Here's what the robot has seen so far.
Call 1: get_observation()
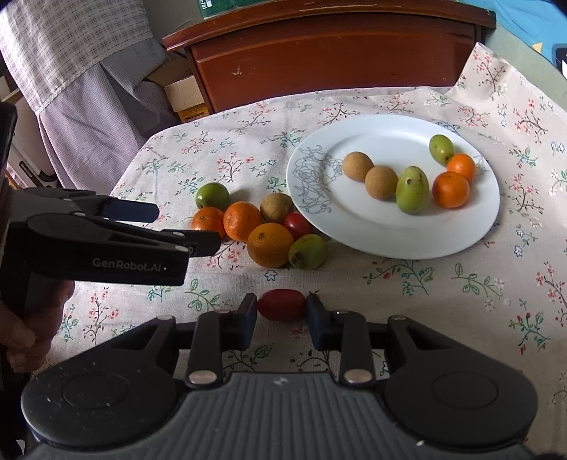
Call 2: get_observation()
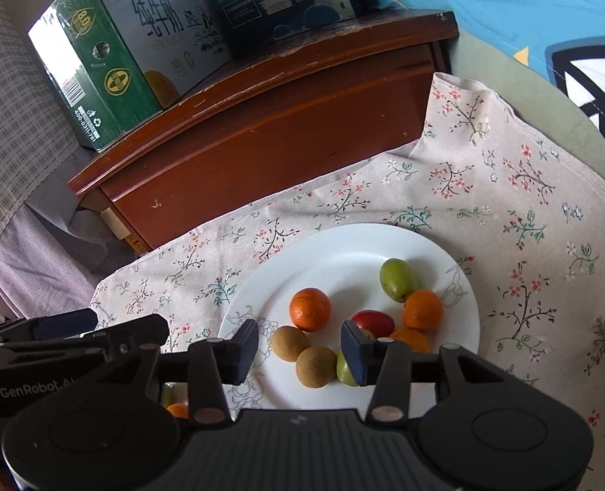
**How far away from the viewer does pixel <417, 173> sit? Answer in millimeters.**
303

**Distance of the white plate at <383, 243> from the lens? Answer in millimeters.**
257

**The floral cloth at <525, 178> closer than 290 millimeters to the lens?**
Yes.

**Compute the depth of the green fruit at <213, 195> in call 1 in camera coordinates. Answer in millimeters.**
238

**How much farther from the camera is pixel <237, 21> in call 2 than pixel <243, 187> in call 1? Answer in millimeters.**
153

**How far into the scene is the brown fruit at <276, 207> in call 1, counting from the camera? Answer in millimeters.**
212

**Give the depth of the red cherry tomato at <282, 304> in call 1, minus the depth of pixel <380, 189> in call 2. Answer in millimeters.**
-178

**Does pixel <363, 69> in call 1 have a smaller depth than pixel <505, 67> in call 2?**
No.

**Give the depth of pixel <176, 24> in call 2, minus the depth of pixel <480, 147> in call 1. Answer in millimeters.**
75

